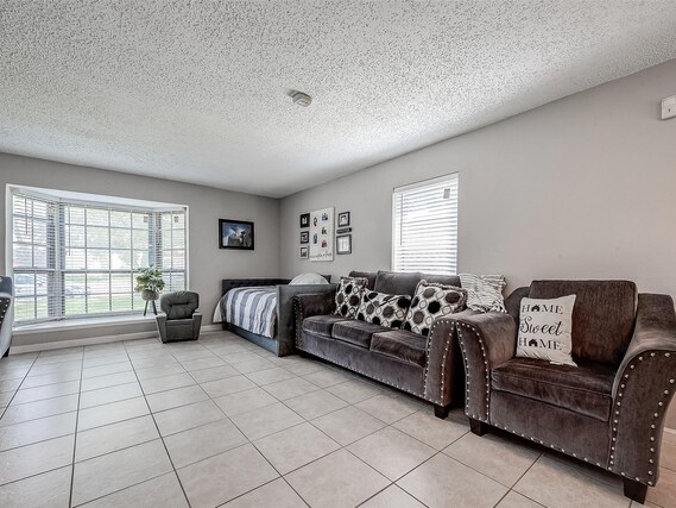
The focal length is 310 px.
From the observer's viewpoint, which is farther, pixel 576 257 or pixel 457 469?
pixel 576 257

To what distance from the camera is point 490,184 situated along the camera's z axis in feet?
9.34

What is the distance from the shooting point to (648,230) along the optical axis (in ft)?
6.43

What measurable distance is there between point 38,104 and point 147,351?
9.21ft

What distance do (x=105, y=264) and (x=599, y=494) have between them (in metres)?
6.08

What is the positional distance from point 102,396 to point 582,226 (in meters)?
4.04

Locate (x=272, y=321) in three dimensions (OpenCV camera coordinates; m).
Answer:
(-0.78, 0.82, 3.80)

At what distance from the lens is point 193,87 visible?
2387mm

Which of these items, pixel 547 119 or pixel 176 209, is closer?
pixel 547 119

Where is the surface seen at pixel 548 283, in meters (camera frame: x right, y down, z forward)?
(1.58, 0.22, 2.24)

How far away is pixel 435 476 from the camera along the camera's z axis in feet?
5.16

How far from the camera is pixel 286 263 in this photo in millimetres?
5963

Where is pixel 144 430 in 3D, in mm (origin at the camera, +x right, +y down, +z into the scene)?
(-1260, 1152, 2096)

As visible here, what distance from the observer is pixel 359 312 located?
337 centimetres

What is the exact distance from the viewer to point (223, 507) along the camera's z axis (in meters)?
1.40

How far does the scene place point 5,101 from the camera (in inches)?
104

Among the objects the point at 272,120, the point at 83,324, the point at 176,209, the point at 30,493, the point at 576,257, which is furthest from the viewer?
the point at 176,209

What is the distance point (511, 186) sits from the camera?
2688mm

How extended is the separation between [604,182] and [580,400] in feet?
5.19

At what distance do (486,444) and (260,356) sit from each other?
8.78 feet

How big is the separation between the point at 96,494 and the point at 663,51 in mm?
3977

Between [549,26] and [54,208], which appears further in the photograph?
[54,208]

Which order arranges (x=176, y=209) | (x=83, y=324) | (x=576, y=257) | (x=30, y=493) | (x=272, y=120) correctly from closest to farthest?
(x=30, y=493), (x=576, y=257), (x=272, y=120), (x=83, y=324), (x=176, y=209)
